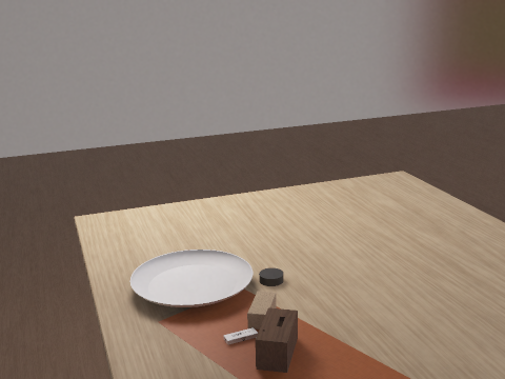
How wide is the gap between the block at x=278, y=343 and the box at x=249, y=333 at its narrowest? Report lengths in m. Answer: 0.018
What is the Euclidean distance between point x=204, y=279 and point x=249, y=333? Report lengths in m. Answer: 0.248
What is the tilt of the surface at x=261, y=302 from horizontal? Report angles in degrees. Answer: 0
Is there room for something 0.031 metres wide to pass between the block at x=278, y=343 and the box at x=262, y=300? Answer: nope
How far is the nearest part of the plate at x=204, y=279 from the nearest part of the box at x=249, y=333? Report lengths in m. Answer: 0.096
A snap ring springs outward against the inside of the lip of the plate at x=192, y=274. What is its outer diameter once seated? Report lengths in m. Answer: 0.256
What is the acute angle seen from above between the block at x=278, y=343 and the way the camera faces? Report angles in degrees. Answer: 14
